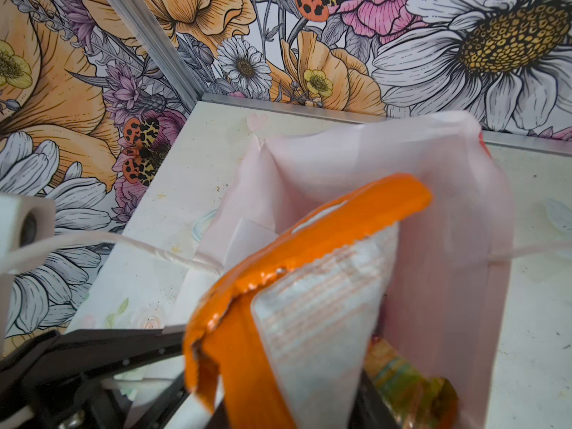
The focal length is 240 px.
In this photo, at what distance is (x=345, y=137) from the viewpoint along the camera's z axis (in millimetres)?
164

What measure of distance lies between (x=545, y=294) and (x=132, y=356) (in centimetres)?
44.5

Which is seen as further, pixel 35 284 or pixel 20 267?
pixel 35 284

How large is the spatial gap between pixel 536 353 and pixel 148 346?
0.414 meters

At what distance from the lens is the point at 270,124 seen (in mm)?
534

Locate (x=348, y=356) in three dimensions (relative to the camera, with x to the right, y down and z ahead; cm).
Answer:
(1.9, 4.0, 6.9)

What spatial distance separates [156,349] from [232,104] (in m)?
0.593

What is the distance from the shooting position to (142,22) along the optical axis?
521mm

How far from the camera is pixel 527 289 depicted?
293mm

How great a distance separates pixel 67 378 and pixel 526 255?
47.0 centimetres

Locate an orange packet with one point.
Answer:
[316,297]

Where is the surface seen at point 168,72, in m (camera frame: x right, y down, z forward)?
(-0.276, -0.314, 0.606)

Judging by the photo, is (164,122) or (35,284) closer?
(35,284)

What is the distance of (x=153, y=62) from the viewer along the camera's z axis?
22.77 inches

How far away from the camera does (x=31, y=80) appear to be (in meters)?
0.420

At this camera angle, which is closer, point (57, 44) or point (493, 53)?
point (493, 53)

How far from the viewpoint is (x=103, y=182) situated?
0.541 m

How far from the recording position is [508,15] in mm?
279
